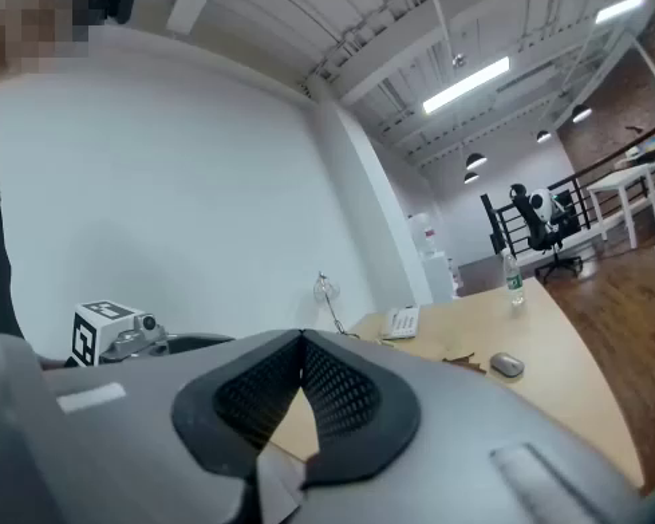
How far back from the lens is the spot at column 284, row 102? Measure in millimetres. 1384 mm.
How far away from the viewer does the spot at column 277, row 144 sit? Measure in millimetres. 1168 mm.
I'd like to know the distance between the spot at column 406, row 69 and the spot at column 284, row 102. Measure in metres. 1.736 m.
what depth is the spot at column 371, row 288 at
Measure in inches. 61.9 in.
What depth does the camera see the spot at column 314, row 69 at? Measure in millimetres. 1531 mm.
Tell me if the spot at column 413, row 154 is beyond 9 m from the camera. No.
